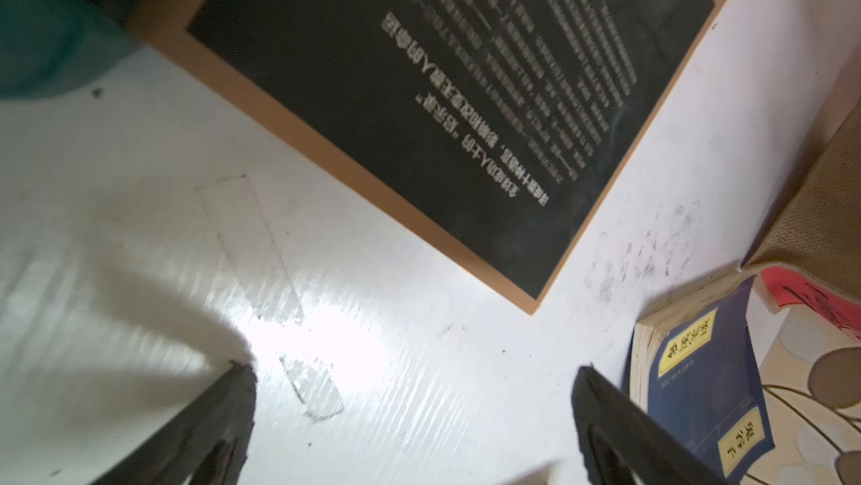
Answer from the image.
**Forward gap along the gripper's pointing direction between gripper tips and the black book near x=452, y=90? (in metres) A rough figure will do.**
0.03

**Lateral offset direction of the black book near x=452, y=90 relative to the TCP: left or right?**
right

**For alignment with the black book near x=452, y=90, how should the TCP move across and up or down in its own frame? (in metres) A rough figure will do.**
right 0.01, up 0.07

